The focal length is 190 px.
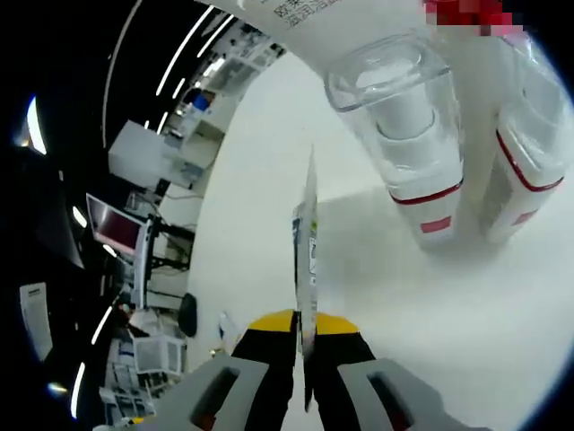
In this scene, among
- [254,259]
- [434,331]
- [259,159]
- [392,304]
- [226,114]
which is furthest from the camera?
[226,114]

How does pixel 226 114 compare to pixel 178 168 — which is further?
pixel 178 168

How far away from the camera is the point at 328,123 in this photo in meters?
0.224

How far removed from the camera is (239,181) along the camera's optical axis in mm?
349

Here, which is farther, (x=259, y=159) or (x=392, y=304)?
(x=259, y=159)

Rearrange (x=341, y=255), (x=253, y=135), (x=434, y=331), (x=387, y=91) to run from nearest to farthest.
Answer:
(x=387, y=91) → (x=434, y=331) → (x=341, y=255) → (x=253, y=135)

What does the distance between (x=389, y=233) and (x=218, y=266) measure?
0.282 m

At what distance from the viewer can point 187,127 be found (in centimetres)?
239.1

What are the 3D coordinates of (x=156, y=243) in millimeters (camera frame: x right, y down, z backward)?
(-1395, 183, -1466)

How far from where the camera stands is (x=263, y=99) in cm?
45.1

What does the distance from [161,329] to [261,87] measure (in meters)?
2.033

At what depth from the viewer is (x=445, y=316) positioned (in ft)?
0.288

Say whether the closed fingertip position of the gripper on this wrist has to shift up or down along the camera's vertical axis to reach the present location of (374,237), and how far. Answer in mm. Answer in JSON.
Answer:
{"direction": "up", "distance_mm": 45}

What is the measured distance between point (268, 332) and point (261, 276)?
0.147 meters

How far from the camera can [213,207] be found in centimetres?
41.1

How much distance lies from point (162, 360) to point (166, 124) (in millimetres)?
4942

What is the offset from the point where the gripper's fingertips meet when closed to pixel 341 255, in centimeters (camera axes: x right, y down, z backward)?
(2.5, -2.9, -3.2)

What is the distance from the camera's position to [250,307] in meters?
0.220

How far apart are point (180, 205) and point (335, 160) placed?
1.884m

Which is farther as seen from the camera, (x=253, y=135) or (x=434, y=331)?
(x=253, y=135)

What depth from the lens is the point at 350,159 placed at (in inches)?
7.20

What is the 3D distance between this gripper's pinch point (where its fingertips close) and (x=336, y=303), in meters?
0.030

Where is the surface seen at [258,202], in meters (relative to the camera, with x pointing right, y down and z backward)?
(-0.060, -0.033, -0.275)

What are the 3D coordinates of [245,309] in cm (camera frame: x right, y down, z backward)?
(-7.1, 11.1, -22.6)

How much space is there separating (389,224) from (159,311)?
87.68 inches

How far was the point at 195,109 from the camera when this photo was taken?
6.924 feet

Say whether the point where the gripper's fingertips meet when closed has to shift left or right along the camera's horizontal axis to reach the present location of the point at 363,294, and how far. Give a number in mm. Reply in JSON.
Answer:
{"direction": "right", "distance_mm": 39}
